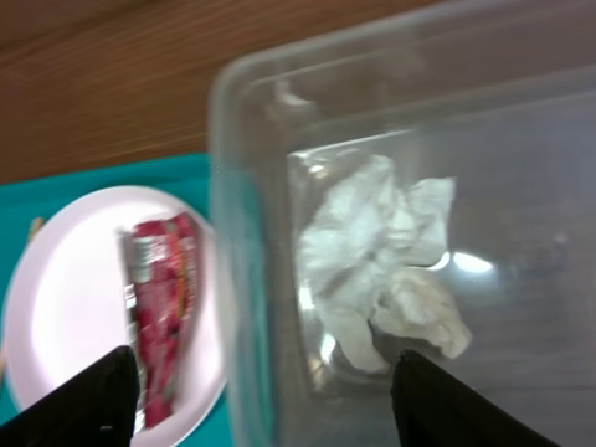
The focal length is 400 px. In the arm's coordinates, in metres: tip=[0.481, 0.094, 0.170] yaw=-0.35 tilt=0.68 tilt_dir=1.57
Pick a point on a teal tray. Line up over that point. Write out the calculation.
Teal tray: at (9, 204)
Going straight down, the gripper lands at: (334, 330)
Error right in the picture ~ -0.285 m
Error up in the picture ~ 0.099 m
Picture right, in the arm's axes = (cos(yaw), sin(yaw)) = (cos(-0.35), sin(-0.35)) = (0.939, -0.343)
Picture up, in the arm's axes = (-sin(yaw), cos(yaw)) = (0.343, 0.939)
Move = error right * picture right + error up * picture up = -0.285 * (0.939, -0.343) + 0.099 * (0.343, 0.939) = (-0.234, 0.191) m
New position = tip + move = (0.481, 0.094) + (-0.234, 0.191) = (0.247, 0.285) m
Length of the move = sqrt((-0.234)**2 + 0.191**2) = 0.302 m
Lined up to begin with (within 0.02 m)? 0.302 >= 0.02, so no
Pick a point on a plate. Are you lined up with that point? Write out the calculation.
Plate: at (63, 327)
Going straight down, the gripper lands at: (334, 330)
Error right in the picture ~ -0.206 m
Error up in the picture ~ -0.005 m
Picture right, in the arm's axes = (cos(yaw), sin(yaw)) = (cos(-0.35), sin(-0.35)) = (0.939, -0.343)
Picture up, in the arm's axes = (-sin(yaw), cos(yaw)) = (0.343, 0.939)
Move = error right * picture right + error up * picture up = -0.206 * (0.939, -0.343) + (-0.005) * (0.343, 0.939) = (-0.195, 0.066) m
New position = tip + move = (0.481, 0.094) + (-0.195, 0.066) = (0.286, 0.160) m
Length of the move = sqrt((-0.195)**2 + 0.066**2) = 0.206 m
Lined up (within 0.02 m)? 0.206 >= 0.02, so no
